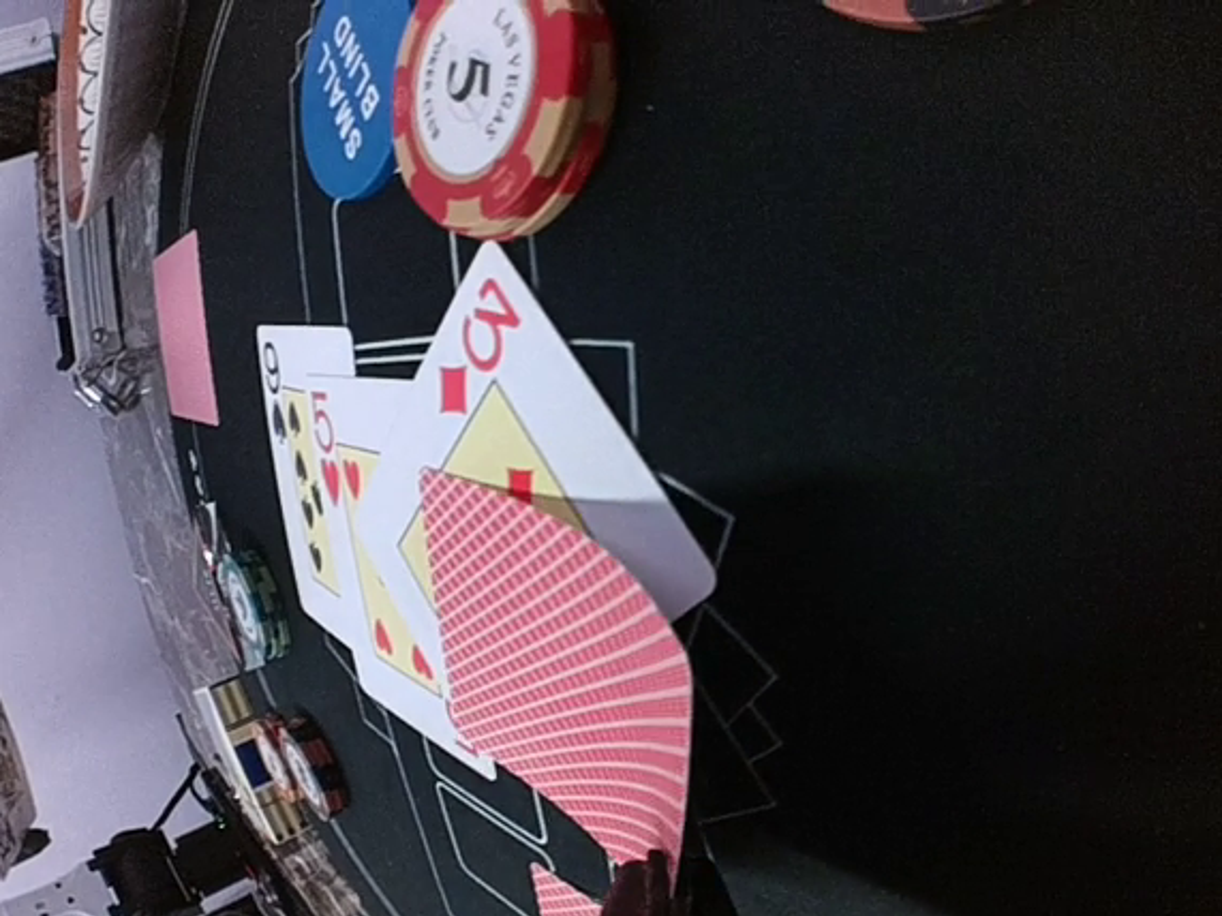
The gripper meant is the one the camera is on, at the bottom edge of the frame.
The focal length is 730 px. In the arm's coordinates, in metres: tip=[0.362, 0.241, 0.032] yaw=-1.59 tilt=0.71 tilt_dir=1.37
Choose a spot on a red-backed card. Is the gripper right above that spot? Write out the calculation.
Red-backed card: at (568, 668)
Going straight down, the gripper lands at: (733, 829)
Offset right in the image ~ -0.028 m
Offset up in the image ~ 0.020 m
Image right, in the arm's axes = (cos(yaw), sin(yaw)) = (cos(-1.59), sin(-1.59)) = (-0.019, -1.000)
Image up, in the arm's axes = (-sin(yaw), cos(yaw)) = (1.000, -0.019)
Move = offset right * image right + offset up * image up = -0.028 * (-0.019, -1.000) + 0.020 * (1.000, -0.019) = (0.021, 0.028) m
Goal = tip + move = (0.362, 0.241) + (0.021, 0.028) = (0.383, 0.269) m
Length of the move = sqrt(0.021**2 + 0.028**2) = 0.035 m
Lined up (within 0.02 m)? 0.035 >= 0.02, so no
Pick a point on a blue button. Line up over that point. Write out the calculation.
Blue button: at (354, 43)
Going straight down, the gripper lands at: (733, 829)
Offset right in the image ~ -0.083 m
Offset up in the image ~ 0.128 m
Image right, in the arm's axes = (cos(yaw), sin(yaw)) = (cos(-1.59), sin(-1.59)) = (-0.019, -1.000)
Image up, in the arm's axes = (-sin(yaw), cos(yaw)) = (1.000, -0.019)
Move = offset right * image right + offset up * image up = -0.083 * (-0.019, -1.000) + 0.128 * (1.000, -0.019) = (0.130, 0.081) m
Goal = tip + move = (0.362, 0.241) + (0.130, 0.081) = (0.492, 0.322) m
Length of the move = sqrt(0.130**2 + 0.081**2) = 0.153 m
Lined up before the move (within 0.02 m)? 0.153 >= 0.02, so no
